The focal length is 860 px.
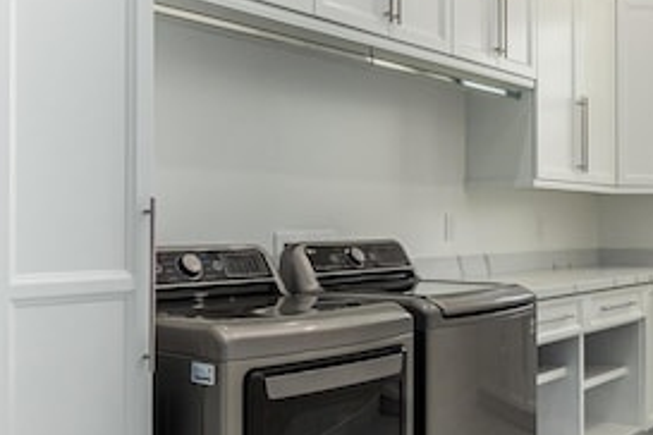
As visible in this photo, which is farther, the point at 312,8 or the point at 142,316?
the point at 312,8

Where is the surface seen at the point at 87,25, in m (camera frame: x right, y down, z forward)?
(-0.47, -0.38, 1.74)

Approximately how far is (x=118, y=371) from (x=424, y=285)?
136 cm

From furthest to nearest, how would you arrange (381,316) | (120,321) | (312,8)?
(312,8), (381,316), (120,321)

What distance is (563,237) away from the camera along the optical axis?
183 inches

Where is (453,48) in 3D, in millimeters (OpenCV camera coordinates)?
(486, -642, 3216)

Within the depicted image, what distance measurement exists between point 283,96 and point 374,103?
0.53 meters

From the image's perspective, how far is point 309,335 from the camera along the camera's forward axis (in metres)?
1.97

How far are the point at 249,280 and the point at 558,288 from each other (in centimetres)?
144

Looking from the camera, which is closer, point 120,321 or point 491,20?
point 120,321

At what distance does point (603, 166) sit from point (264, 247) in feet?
6.86

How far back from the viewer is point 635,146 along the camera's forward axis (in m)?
4.37

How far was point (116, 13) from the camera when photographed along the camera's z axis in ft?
5.89

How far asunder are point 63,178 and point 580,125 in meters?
2.95

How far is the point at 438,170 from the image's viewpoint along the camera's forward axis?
375 centimetres

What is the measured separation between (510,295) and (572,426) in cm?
111

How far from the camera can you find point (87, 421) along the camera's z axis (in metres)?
1.74

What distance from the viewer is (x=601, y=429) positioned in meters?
4.02

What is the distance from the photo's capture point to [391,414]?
7.27ft

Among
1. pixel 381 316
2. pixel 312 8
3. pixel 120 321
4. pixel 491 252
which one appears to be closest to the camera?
pixel 120 321

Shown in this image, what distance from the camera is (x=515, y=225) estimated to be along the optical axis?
4250 mm

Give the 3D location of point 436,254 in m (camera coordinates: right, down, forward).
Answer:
(0.49, 0.16, 3.71)

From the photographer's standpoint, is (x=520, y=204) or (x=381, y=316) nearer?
(x=381, y=316)
